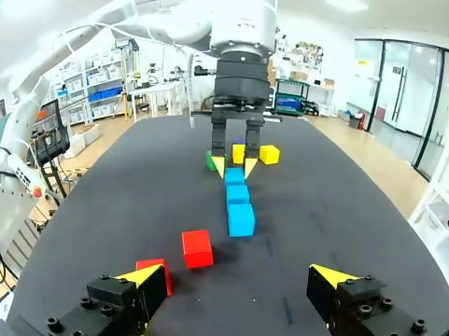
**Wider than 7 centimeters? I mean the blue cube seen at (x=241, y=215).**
No.

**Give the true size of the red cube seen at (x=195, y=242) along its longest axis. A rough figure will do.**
4 centimeters.

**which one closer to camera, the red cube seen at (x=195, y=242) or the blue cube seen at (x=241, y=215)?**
The red cube.

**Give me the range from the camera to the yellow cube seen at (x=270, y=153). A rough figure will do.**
40 centimeters.

